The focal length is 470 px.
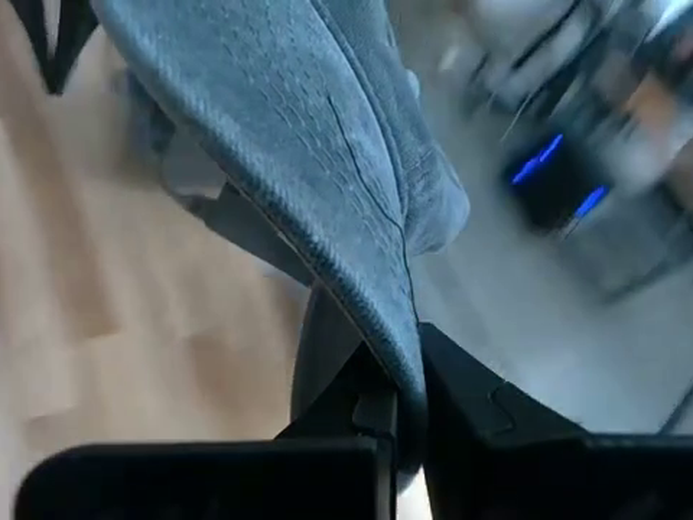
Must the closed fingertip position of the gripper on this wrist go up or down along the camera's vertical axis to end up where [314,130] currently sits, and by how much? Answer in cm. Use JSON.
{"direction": "up", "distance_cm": 4.3}

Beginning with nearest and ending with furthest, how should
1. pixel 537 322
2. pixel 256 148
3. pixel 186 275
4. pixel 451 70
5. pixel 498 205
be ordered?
pixel 256 148, pixel 186 275, pixel 537 322, pixel 498 205, pixel 451 70

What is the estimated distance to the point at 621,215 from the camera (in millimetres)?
2928

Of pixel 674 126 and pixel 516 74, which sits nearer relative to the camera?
pixel 674 126

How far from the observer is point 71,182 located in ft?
1.452

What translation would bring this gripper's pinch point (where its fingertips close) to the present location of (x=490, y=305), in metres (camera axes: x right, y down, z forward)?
(0.675, 0.199, 2.108)

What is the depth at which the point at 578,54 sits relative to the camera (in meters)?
3.244

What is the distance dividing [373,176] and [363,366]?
3.9cm

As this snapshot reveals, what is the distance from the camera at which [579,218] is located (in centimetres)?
305.4

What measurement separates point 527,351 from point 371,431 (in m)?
2.341

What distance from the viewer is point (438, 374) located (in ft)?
0.250

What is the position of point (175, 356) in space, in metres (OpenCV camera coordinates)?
(-0.150, 0.084, 0.414)

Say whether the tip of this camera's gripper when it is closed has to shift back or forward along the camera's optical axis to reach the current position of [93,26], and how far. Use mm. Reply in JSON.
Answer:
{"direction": "forward", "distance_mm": 206}

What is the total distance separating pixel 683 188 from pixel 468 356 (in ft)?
10.552

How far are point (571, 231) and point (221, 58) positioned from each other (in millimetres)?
3395

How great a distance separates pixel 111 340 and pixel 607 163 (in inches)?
116.79

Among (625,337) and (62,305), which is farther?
(625,337)

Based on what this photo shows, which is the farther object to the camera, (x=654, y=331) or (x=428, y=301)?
(x=654, y=331)

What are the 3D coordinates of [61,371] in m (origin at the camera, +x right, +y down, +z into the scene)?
(-0.217, 0.085, 0.361)

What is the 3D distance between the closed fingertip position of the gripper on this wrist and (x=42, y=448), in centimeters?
33.7

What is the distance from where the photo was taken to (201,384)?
0.412 meters

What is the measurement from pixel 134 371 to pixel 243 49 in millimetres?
369

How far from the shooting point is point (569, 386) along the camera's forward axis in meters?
2.242

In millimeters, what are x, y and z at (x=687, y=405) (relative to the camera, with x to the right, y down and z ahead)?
(2122, 903, 2797)

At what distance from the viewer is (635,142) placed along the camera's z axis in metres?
2.698

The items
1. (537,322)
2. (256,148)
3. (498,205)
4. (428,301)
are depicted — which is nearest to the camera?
(256,148)

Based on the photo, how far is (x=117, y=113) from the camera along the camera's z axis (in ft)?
1.674
